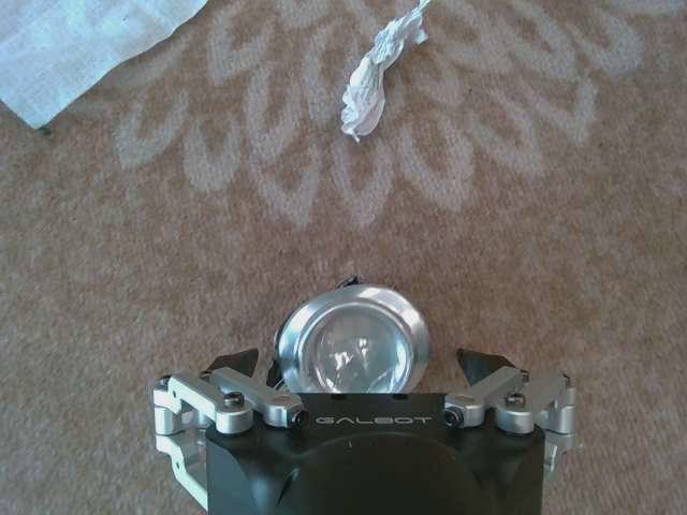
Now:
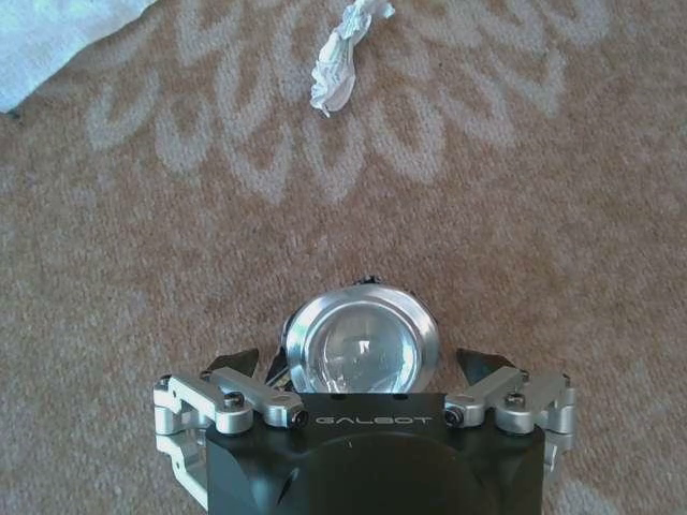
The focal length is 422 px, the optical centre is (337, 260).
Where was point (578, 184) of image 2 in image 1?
[607, 215]
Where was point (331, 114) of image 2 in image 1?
[360, 138]
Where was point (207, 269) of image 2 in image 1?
[233, 292]
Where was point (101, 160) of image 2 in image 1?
[129, 178]
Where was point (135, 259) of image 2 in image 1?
[161, 278]
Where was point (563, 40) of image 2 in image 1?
[594, 68]
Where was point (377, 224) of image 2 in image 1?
[404, 251]
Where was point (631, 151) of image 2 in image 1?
[662, 183]
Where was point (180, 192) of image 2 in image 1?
[207, 213]
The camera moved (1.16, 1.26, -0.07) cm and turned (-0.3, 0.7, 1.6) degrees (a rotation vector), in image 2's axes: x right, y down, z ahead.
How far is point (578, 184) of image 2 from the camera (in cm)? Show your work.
Same point in image 1: (607, 215)
Lens distortion: small
With the camera's turn undone = (607, 215) rotated by (0.3, -0.7, -1.6) degrees = (599, 206)
Shift in y = 206 − 184 = 22 px
Pixels from centre = 206 − 260 = -54 px
Depth = (focal length × move down − pixels from centre × move ahead) / shift = (422 × 1.26 − (-54) × (-0.07)) / 22 = (531.72 − 3.78) / 22 = 527.94 / 22 = 24.0 cm
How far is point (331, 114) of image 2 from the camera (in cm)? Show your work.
Same point in image 1: (360, 138)
Lens distortion: small
With the camera's turn undone = (360, 138) rotated by (0.3, -0.7, -1.6) degrees = (351, 135)
Shift in y = 135 − 114 = 21 px
Pixels from centre = 135 − 260 = -125 px
Depth = (focal length × move down − pixels from centre × move ahead) / shift = (422 × 1.26 − (-125) × (-0.07)) / 21 = (531.72 − 8.75) / 21 = 522.97 / 21 = 24.9 cm
